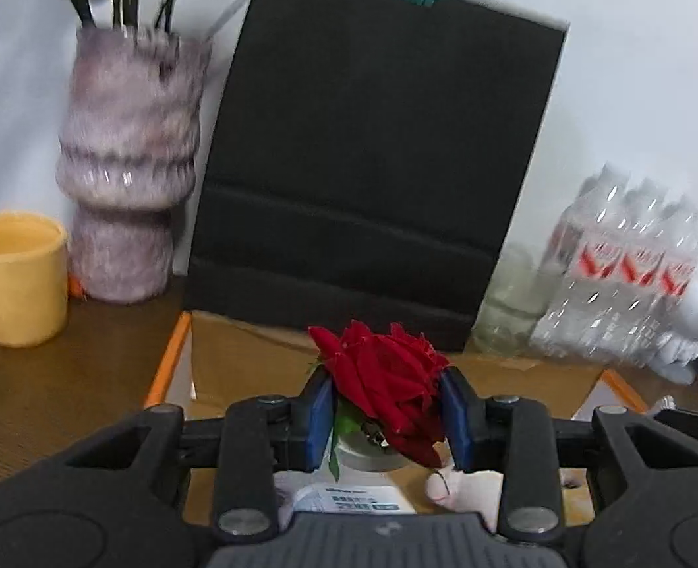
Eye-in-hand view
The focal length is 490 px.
How far into the scene is the spot at <43, 298>, counting from the camera? No need to be exact.
Its depth is about 33 centimeters.
Tell me how far into the scene the spot at <75, 245> sits, measured from the camera. No need to be exact.
That's 41 centimeters.
Depth-wise, how much farther is the spot at <53, 95> than the spot at <487, 462>? No need to be exact.
Something like 35 centimeters.
Next, the distance between the spot at <82, 424> and the spot at <487, 462>. No need to be exact.
Roughly 28 centimeters in a straight line.
Camera distance of the spot at <505, 328>? No need to be exact.
Somewhere near 51 centimeters.
Find out if the spot at <159, 168> is farther than 90 centimeters from the camera
Write 1 for yes and 0 for no.
0
What's the z-distance of the spot at <82, 424> from the camera? No need to be exact.
28 centimeters from the camera.
Distance, the spot at <53, 95> to the spot at <505, 328>? No need to be exact.
~56 centimeters
